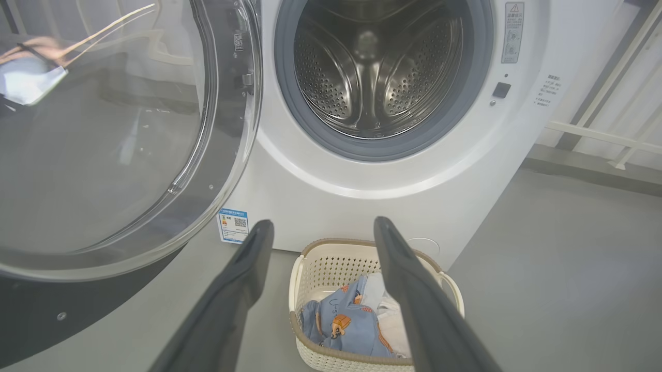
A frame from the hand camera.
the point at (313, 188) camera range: 49 cm
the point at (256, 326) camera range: 48 cm
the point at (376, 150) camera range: 46 cm
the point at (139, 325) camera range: 44 cm
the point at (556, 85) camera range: 37 cm
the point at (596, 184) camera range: 122 cm
